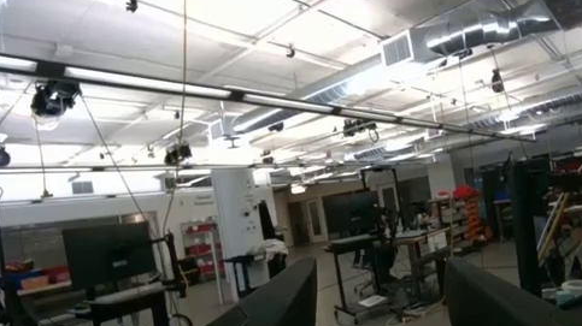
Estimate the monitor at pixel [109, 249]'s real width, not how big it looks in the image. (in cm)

approx. 39.9 cm

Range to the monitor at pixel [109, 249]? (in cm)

approx. 277.5 cm

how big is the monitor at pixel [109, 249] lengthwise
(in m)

approx. 0.562 m

